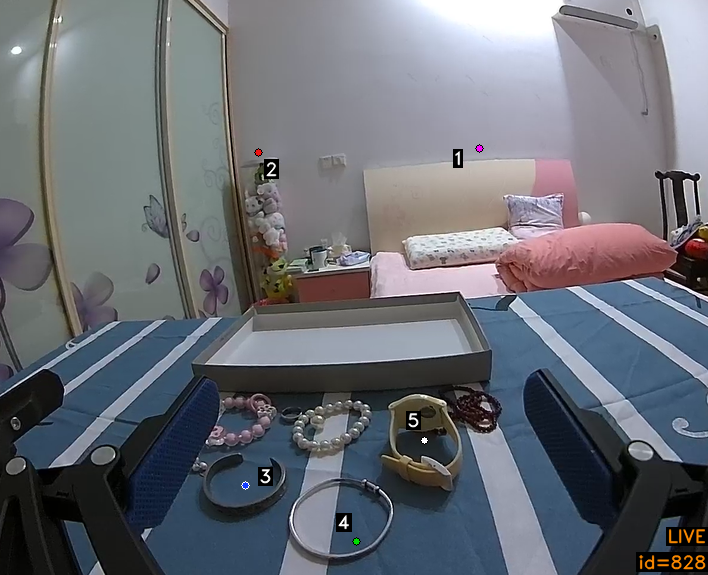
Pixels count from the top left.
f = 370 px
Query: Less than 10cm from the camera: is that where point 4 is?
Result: Nope.
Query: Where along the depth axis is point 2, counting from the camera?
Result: 236.5cm.
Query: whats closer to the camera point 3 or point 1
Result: Point 3.
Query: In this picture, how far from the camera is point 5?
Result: 28.2cm.
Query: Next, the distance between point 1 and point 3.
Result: 246.9cm.
